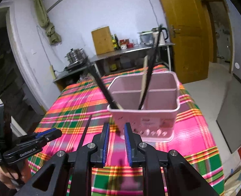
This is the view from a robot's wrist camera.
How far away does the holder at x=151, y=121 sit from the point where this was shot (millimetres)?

193

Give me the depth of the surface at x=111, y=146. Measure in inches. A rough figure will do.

10

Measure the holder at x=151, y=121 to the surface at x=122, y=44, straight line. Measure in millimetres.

1515

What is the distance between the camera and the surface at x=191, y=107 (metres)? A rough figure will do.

0.26

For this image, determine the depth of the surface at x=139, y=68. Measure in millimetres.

1495

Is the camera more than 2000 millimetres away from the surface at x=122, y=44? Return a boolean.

False

